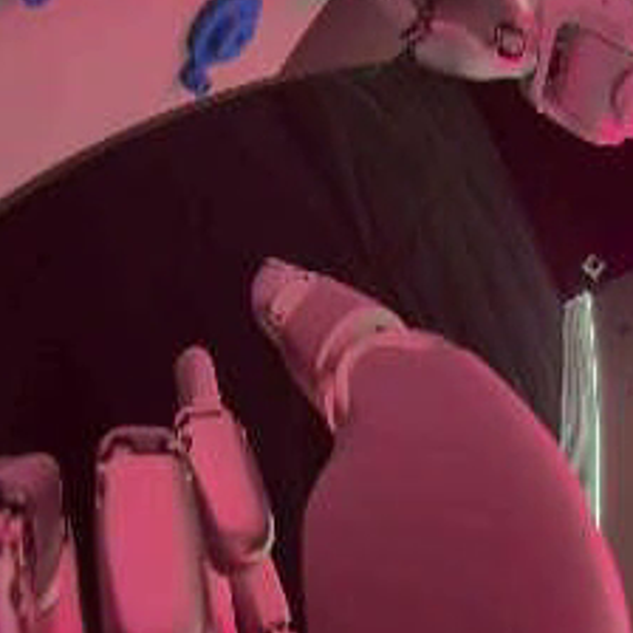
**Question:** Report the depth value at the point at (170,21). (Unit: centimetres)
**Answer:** 21.8

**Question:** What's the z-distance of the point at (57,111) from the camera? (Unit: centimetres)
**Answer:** 19.2

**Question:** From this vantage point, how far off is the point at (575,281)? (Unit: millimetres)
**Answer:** 2282

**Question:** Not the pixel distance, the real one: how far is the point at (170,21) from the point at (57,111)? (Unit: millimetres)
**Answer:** 84

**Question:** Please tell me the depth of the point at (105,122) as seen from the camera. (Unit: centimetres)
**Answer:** 24.6

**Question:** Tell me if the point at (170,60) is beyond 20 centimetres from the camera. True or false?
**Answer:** True.

